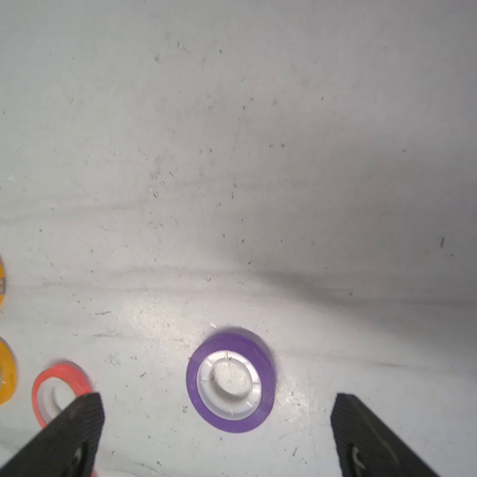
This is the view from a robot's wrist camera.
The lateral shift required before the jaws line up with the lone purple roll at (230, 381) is 0.7 cm to the right.
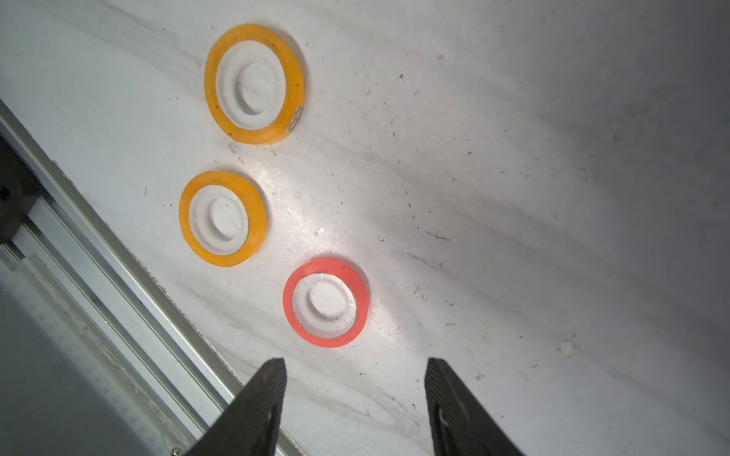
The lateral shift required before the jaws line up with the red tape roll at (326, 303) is 2.0 cm to the left.
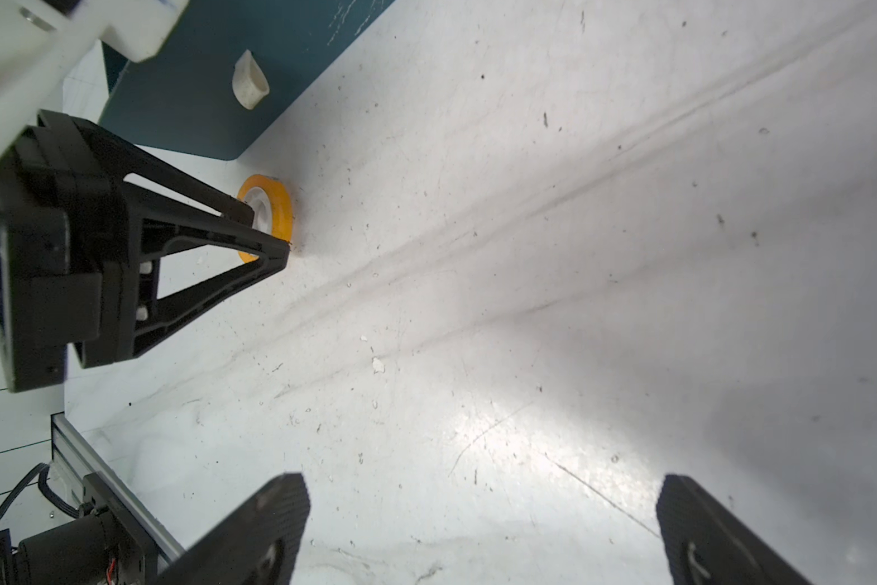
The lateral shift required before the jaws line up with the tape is 11.7 cm to the left.
